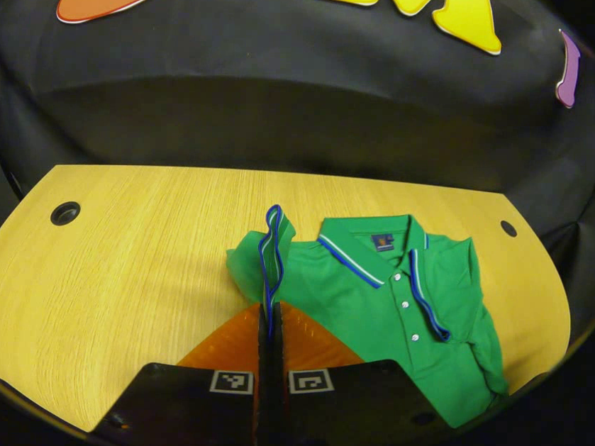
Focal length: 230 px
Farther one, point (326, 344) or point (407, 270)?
point (407, 270)
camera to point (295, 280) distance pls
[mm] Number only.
242
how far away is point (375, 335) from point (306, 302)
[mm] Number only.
91
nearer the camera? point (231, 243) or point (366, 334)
point (366, 334)
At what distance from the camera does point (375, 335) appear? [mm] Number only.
210
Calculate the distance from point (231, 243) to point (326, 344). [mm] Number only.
203
